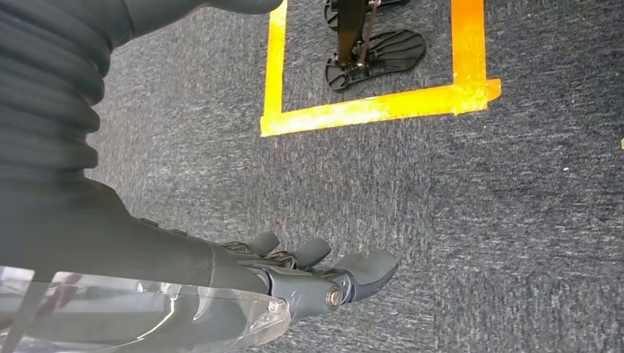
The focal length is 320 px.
What is the depth value of the spot at pixel (347, 37)? The camera is 70.9 cm from the spot at pixel (347, 37).
